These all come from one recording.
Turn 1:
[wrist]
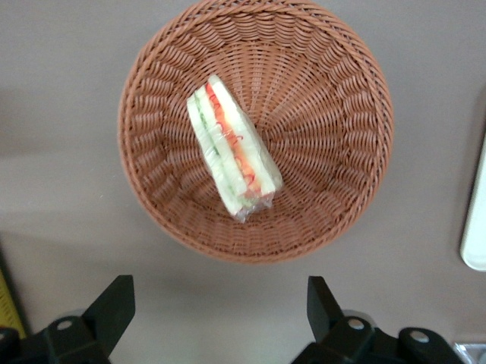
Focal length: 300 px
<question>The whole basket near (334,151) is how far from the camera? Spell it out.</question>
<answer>Thirty-six centimetres.</answer>
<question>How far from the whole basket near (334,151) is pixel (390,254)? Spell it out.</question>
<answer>Eighteen centimetres.</answer>
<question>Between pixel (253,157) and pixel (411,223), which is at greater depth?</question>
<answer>Pixel (411,223).</answer>
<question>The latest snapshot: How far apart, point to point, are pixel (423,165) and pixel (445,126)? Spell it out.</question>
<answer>Five centimetres.</answer>
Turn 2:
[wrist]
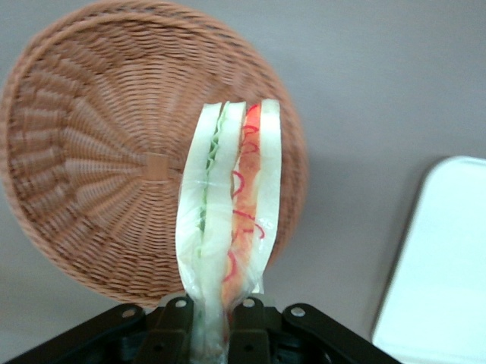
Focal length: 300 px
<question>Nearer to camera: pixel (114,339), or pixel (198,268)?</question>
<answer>Pixel (114,339).</answer>
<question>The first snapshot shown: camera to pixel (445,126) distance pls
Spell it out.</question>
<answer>Thirty-five centimetres.</answer>
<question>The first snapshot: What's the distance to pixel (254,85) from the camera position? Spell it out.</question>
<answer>Thirty-three centimetres.</answer>
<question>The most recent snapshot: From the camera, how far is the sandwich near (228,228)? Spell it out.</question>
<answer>Thirteen centimetres.</answer>
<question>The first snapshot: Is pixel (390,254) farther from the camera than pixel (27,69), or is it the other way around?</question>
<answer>Pixel (390,254).</answer>
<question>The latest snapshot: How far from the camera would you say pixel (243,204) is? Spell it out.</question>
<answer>Fourteen centimetres.</answer>
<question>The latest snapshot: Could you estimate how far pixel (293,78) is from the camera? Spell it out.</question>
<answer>Thirty centimetres.</answer>
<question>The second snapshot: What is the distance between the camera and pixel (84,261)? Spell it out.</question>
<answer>Thirty-two centimetres.</answer>
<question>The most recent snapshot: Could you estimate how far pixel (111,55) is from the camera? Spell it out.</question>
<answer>Twenty-eight centimetres.</answer>
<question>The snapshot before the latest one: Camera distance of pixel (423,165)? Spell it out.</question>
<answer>Thirty-seven centimetres.</answer>
